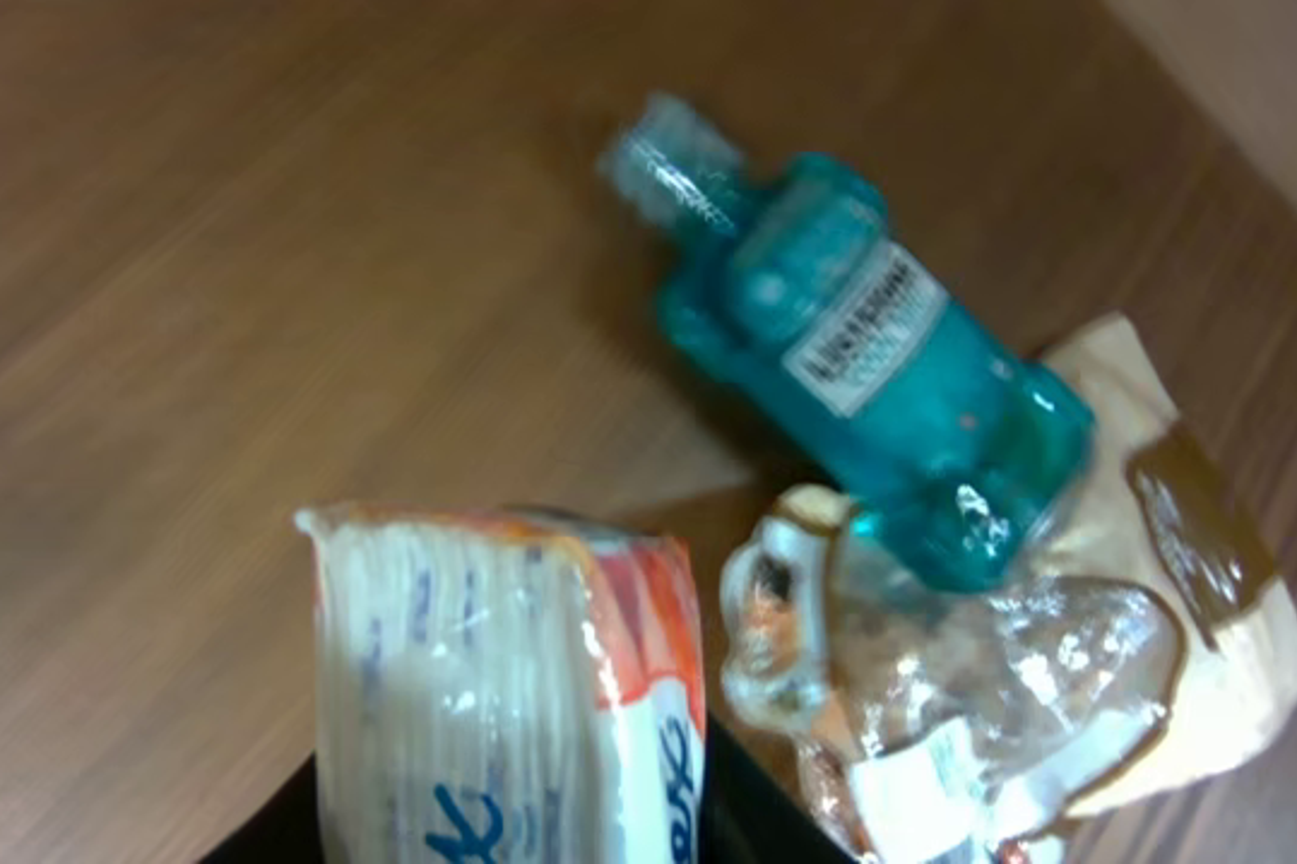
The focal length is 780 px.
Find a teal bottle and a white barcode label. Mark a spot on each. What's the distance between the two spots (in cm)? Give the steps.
Teal bottle: at (812, 318), depth ~ 21.3 cm
White barcode label: at (869, 330), depth ~ 21.6 cm
Difference in the image plane ~ 1.7 cm
Depth difference = 21.6 - 21.3 = 0.3 cm
Distance = sqrt(difference in the image plane**2 + depth difference**2) = sqrt(1.7**2 + 0.3**2) = 1.7 cm
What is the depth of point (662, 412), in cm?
24.9
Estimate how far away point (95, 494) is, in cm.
20.8
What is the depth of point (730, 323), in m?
0.219
